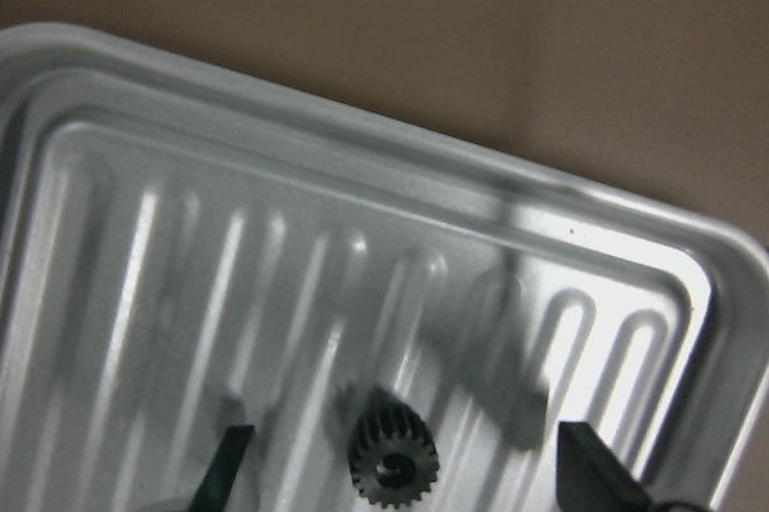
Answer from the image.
Measured at the fingertips, my distance to the small toothed gear is 2.0 cm.
